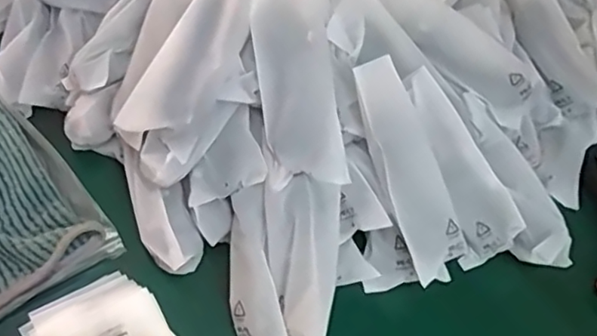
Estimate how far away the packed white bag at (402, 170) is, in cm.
41.3
